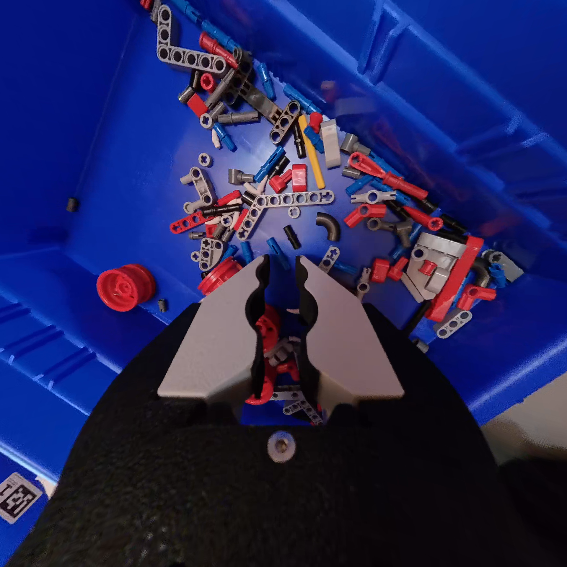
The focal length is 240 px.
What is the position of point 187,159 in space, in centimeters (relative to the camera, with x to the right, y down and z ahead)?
(-6.1, -7.9, 15.1)

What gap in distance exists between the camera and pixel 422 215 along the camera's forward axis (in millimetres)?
135

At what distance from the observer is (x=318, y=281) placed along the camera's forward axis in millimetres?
110

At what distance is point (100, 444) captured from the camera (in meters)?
0.05

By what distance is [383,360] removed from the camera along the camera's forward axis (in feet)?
0.24

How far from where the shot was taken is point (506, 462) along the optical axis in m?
0.19

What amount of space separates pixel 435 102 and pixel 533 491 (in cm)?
29.4

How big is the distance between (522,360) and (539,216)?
2.68 inches

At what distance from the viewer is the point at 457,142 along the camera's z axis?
8.5cm

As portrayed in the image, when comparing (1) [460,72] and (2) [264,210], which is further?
(2) [264,210]

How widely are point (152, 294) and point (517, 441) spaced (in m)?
0.30

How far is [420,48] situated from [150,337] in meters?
0.20

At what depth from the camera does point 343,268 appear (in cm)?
15.3

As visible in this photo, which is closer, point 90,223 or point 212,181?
point 212,181

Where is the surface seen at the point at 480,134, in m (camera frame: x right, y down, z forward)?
(0.062, -0.047, 0.075)

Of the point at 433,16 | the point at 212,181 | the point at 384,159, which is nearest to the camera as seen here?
the point at 433,16

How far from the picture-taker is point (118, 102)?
0.15m

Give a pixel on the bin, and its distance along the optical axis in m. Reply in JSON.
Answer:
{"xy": [92, 138], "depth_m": 0.154}
